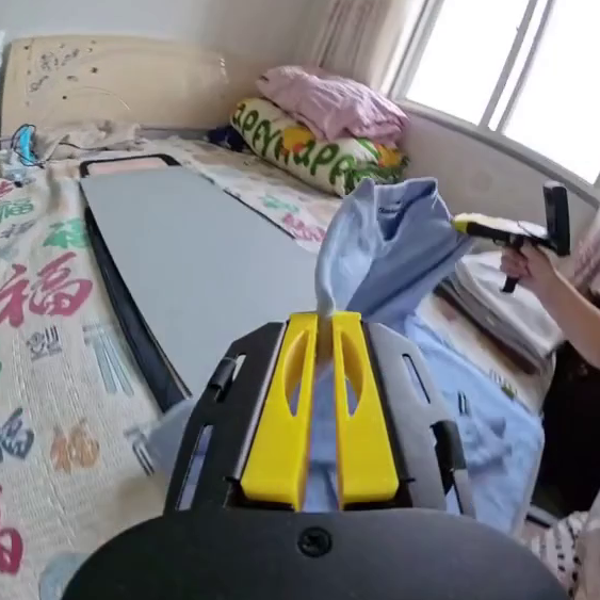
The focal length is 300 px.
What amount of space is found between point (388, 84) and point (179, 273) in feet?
8.250

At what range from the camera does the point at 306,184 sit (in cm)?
192.3

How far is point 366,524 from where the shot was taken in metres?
0.048

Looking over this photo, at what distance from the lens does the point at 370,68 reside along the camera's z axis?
1.971m

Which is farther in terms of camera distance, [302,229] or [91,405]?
[302,229]

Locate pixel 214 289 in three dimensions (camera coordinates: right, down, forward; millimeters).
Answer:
(-221, -28, 760)

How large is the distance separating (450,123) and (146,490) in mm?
2512

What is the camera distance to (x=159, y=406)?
481 mm

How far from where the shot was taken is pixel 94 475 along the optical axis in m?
0.352

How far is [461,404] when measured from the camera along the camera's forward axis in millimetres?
633

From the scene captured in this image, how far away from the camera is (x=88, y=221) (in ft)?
2.973

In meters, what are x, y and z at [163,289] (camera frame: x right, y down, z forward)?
(-0.342, -0.027, 0.709)

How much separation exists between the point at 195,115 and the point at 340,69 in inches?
52.54

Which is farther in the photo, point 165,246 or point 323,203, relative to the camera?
point 323,203

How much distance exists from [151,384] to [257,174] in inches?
64.06

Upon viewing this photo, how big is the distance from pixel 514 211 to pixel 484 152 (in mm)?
460

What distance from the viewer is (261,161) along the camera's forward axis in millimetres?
2138

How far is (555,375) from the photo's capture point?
111.3 cm

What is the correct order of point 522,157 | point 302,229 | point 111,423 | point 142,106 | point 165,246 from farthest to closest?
point 142,106, point 522,157, point 302,229, point 165,246, point 111,423

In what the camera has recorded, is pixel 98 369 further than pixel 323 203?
No

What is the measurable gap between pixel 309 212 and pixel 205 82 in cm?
183.5

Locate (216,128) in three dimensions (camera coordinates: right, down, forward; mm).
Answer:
(-742, -1491, 2324)

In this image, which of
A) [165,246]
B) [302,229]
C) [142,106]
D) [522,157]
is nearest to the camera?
[165,246]
